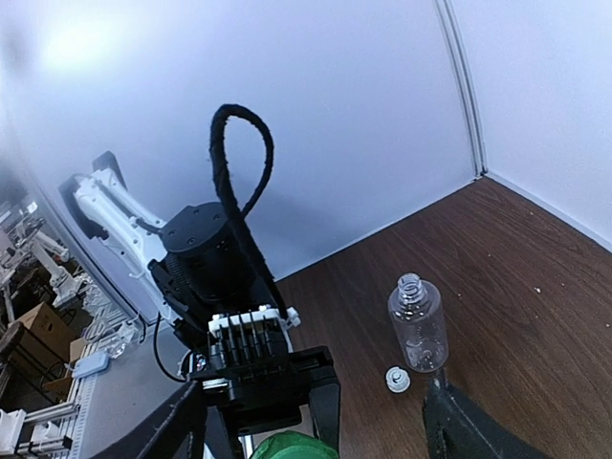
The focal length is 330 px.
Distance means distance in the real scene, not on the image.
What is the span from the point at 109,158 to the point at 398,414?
52.7 centimetres

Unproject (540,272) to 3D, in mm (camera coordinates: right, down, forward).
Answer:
(402, 78, 466)

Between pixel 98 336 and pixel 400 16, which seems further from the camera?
pixel 98 336

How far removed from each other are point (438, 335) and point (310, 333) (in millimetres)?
264

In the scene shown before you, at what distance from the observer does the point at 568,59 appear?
374 mm

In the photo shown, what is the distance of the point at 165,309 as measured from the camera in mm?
493

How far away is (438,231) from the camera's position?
0.663 m

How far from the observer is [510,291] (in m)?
0.470

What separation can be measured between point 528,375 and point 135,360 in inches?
32.33

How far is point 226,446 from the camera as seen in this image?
15.5cm

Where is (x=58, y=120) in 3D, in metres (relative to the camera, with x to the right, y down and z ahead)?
(-0.519, -0.222, 0.504)

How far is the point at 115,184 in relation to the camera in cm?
34.9

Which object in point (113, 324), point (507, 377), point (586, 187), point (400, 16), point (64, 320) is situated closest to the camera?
point (507, 377)

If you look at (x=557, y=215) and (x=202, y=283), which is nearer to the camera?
(x=202, y=283)

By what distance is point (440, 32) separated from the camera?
2.057 feet

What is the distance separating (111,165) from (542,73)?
2.384ft

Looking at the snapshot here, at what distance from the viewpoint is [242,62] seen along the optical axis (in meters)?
0.565
